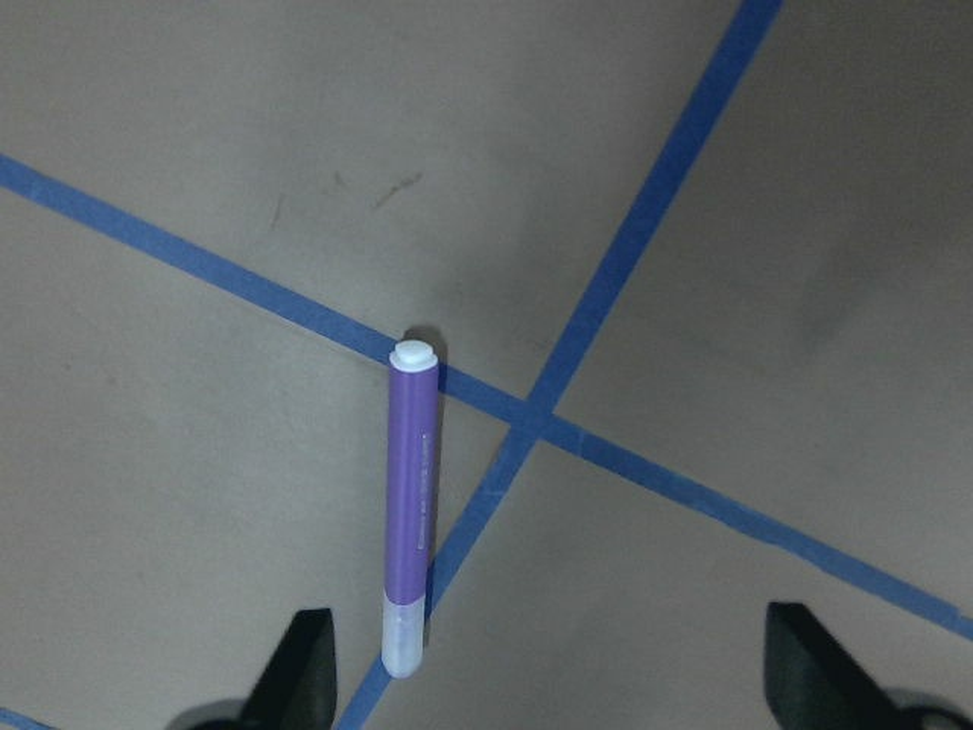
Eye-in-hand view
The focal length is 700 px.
The purple pen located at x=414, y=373 sits 22 cm from the camera.
Compared with the fingertips, the purple pen sits off to the side by 4 cm left.
To line the gripper up with the purple pen in its own frame, it must move 5 cm up.
